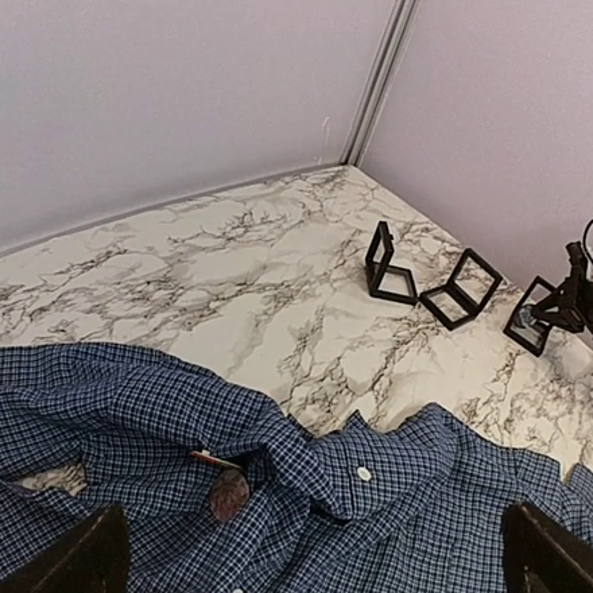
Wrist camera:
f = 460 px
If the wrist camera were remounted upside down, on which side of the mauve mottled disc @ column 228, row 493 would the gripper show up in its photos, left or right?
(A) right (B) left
B
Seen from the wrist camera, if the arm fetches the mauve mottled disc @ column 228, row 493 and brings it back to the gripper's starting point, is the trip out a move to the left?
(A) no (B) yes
B
